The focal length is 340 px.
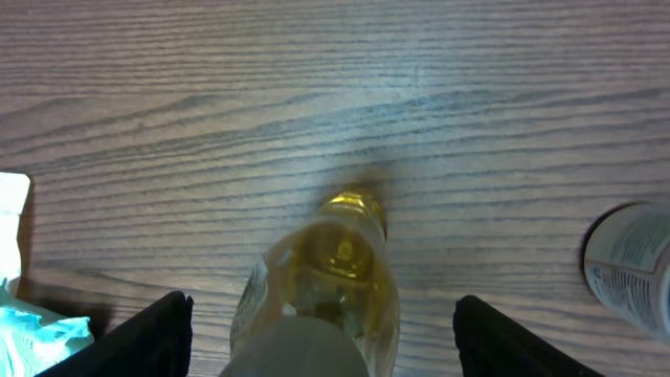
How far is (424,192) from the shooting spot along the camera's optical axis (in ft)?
0.671

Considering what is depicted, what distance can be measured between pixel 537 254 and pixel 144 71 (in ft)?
0.889

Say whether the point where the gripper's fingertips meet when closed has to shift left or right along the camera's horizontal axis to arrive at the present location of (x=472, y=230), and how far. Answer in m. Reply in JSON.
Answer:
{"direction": "right", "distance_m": 0.084}

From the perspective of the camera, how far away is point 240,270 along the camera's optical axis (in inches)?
8.74

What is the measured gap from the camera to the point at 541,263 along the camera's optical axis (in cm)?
19.9

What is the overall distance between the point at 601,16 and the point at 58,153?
13.77 inches

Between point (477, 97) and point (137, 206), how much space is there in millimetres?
228

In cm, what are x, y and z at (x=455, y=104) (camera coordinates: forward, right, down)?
(19.9, 7.3, -4.9)

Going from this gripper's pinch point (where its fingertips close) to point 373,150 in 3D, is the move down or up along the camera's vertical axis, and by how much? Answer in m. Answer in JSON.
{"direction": "up", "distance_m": 0.057}

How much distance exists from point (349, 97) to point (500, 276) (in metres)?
0.141

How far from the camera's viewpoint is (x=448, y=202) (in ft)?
0.667

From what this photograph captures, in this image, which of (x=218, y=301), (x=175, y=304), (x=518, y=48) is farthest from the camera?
(x=218, y=301)

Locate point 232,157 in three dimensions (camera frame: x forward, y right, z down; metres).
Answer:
(0.218, -0.063, -0.019)

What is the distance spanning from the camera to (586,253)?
19.2 centimetres

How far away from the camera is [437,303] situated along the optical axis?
0.682 feet

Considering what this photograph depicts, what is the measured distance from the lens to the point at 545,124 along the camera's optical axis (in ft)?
0.636

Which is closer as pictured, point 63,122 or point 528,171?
point 528,171

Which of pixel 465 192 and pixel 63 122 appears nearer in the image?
pixel 465 192

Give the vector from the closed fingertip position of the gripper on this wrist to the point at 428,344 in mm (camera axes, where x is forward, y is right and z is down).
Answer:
(115, 60, 63)

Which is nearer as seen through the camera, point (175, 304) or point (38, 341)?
point (175, 304)

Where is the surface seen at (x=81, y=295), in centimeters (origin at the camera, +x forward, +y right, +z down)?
(23.8, -17.7, 7.7)

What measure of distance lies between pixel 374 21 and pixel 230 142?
115 millimetres

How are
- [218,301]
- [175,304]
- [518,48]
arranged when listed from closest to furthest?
[175,304], [518,48], [218,301]

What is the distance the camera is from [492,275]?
0.666ft

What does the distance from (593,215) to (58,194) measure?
34.4 centimetres

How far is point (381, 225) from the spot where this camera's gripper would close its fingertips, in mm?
109

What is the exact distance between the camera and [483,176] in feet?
0.656
